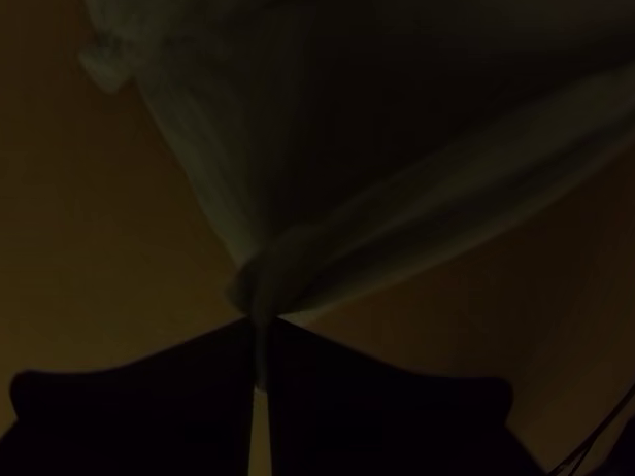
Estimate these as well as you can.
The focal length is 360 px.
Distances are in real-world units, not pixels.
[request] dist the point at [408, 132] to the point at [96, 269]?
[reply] 17.4 centimeters.
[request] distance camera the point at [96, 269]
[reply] 16.3 centimeters.
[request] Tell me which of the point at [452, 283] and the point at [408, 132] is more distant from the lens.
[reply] The point at [452, 283].
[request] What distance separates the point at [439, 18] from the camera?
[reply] 15.5 centimeters.
